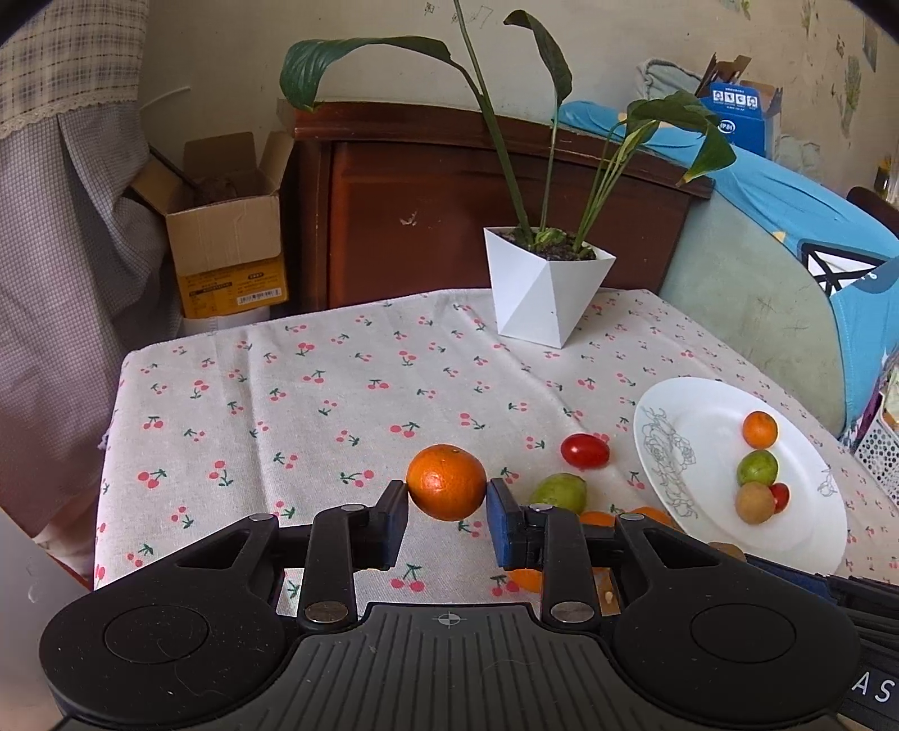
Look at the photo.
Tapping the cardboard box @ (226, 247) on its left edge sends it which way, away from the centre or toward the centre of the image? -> toward the centre
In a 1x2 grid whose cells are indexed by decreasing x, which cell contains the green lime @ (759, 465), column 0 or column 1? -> column 0
